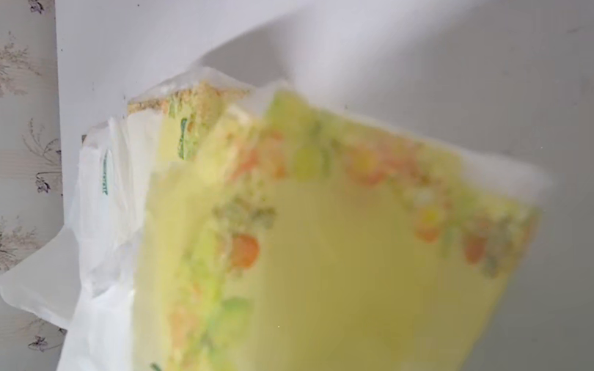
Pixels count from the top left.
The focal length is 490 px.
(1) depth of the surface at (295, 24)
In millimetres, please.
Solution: 213 mm
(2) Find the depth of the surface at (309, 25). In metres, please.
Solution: 0.205 m
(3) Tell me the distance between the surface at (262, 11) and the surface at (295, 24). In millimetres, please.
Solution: 29 mm
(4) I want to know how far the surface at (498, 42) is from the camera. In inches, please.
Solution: 5.5 in
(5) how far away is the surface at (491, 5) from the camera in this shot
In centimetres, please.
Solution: 14.2 cm
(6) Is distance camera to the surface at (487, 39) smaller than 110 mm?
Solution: nope
